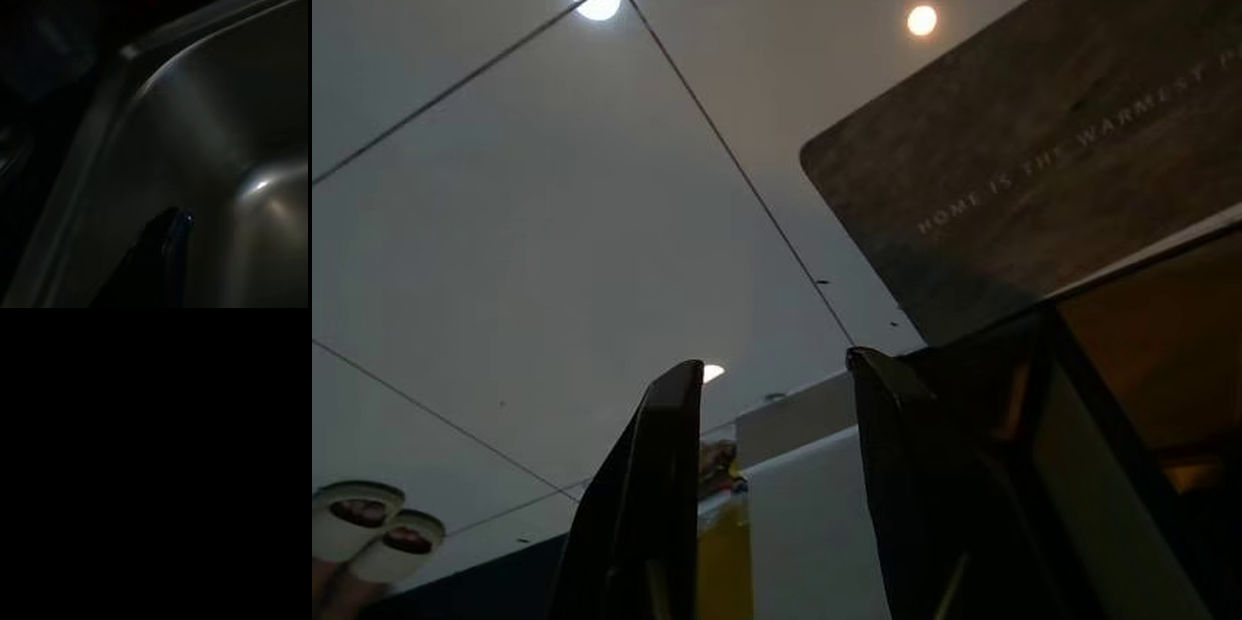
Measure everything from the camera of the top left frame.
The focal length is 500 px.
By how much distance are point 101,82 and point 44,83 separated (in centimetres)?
5.3

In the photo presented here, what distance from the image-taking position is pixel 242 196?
0.54 metres

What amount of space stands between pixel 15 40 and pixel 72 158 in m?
0.13

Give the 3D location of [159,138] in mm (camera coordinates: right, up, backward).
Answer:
(6, 14, -468)

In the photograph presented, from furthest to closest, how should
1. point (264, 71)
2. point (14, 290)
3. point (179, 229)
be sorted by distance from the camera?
1. point (264, 71)
2. point (14, 290)
3. point (179, 229)

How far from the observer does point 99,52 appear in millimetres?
511

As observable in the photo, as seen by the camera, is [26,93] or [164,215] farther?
[26,93]

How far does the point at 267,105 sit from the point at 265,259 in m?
0.16

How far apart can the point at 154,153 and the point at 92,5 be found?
181mm

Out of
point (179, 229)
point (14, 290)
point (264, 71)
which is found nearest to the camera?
point (179, 229)

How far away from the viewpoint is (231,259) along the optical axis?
19.81 inches

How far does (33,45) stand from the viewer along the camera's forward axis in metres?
0.47

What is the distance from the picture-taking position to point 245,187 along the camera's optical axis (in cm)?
53.7

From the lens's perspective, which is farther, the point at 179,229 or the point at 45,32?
the point at 45,32

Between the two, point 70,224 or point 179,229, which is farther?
point 70,224

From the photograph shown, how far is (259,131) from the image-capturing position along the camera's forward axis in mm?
513

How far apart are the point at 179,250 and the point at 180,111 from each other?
1.287ft

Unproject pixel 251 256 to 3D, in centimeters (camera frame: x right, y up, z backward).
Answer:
(10.0, -10.6, -50.4)

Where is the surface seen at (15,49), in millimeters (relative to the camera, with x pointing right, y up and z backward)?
(-122, 93, -469)

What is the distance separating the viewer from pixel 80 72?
0.49 meters

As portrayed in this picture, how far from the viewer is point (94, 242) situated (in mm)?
387

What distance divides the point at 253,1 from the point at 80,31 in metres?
0.17

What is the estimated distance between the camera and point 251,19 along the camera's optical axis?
1.422 ft
